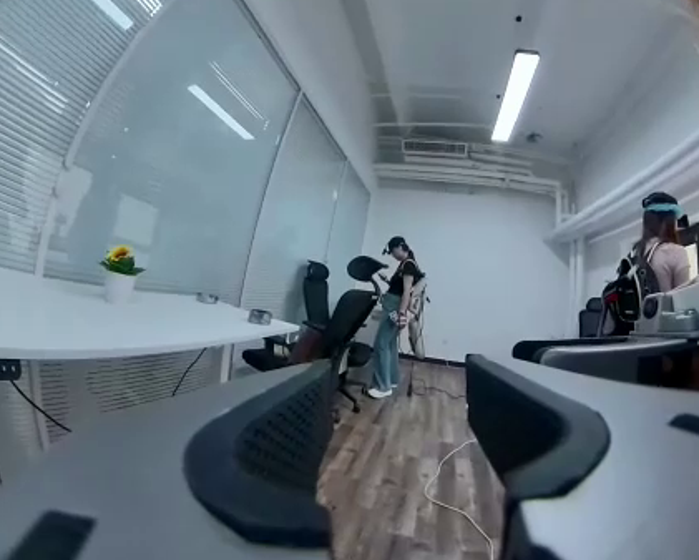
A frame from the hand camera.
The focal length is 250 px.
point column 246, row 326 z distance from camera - 0.92 m.
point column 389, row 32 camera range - 1.67 m.
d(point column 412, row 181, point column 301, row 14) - 2.72 m.
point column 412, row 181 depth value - 3.52 m.
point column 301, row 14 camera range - 1.23 m.
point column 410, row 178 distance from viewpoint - 3.34 m.
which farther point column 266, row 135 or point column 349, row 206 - Point column 349, row 206.
